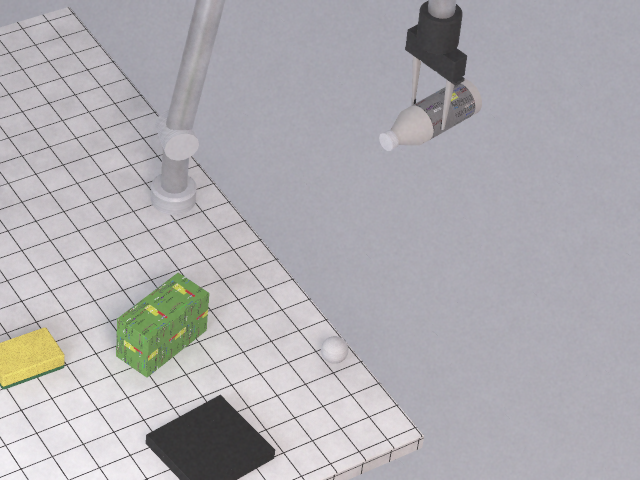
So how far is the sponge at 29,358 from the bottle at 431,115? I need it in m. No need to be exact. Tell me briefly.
Close to 0.8 m.
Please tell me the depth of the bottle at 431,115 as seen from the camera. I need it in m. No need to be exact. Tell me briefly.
It's about 3.3 m away.
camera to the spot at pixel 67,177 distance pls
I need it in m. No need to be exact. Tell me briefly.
About 3.3 m from the camera.
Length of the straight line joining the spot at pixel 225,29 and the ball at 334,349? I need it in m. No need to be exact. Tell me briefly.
Somewhere around 2.1 m.
